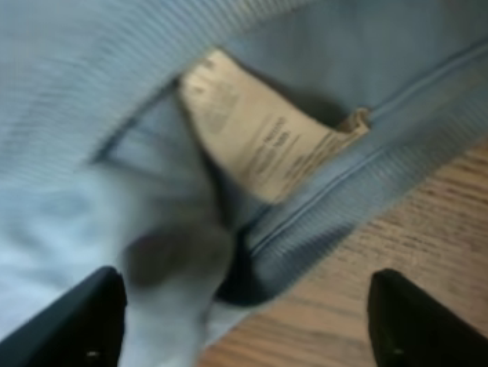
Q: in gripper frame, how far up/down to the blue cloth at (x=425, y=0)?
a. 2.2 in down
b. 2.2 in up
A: b
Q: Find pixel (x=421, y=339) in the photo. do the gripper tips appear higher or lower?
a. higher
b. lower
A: a
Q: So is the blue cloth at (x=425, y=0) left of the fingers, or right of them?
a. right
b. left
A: a
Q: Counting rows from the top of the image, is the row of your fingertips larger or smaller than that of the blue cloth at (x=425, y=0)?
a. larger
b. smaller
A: a
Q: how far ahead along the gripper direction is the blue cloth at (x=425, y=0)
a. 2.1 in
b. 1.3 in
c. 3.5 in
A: b
